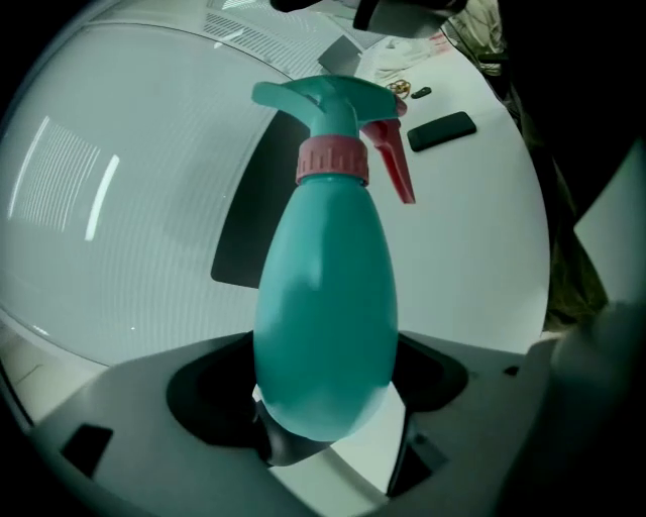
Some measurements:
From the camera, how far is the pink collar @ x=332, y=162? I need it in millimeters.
About 66 mm.

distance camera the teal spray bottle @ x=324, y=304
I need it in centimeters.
About 6.0 cm.

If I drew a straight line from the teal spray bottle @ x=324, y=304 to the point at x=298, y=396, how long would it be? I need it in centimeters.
About 5.2 cm.

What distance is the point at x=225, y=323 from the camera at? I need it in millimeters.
About 429 mm.

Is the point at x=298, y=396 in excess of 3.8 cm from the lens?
Yep.

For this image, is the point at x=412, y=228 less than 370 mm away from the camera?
Yep.

